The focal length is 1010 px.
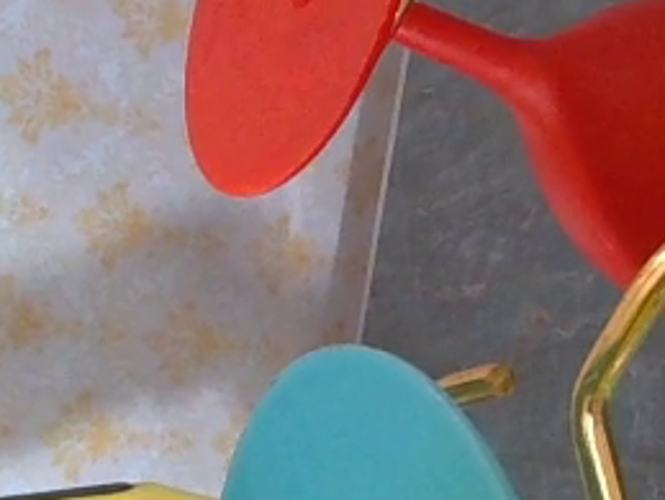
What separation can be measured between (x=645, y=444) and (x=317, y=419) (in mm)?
393

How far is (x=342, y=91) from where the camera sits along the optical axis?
14.7 cm

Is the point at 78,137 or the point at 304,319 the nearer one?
the point at 78,137

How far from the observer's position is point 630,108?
188 millimetres

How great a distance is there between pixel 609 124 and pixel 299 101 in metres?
0.065

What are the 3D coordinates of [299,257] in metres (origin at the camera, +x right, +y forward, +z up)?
(-0.023, 0.758, -0.006)

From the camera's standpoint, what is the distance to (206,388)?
72.7 centimetres

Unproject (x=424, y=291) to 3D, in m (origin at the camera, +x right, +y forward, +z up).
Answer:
(0.060, 0.640, -0.026)

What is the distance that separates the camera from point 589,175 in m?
0.190

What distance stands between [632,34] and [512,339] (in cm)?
38.0

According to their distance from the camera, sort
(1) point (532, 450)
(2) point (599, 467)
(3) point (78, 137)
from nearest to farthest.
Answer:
1. (2) point (599, 467)
2. (1) point (532, 450)
3. (3) point (78, 137)

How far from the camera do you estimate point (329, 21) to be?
156 mm

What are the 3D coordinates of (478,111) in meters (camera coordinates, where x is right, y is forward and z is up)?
(0.091, 0.620, 0.086)

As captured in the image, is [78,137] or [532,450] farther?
[78,137]

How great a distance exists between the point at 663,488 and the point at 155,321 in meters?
0.378

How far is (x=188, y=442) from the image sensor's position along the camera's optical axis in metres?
0.723

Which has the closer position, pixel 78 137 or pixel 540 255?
pixel 540 255

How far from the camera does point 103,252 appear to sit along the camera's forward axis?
0.684m

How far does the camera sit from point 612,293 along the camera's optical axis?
50.1cm

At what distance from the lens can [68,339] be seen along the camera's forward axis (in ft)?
2.214

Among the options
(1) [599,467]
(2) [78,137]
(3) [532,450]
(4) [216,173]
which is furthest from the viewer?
(2) [78,137]

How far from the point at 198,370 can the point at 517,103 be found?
1.828 feet

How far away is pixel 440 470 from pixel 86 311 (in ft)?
2.014
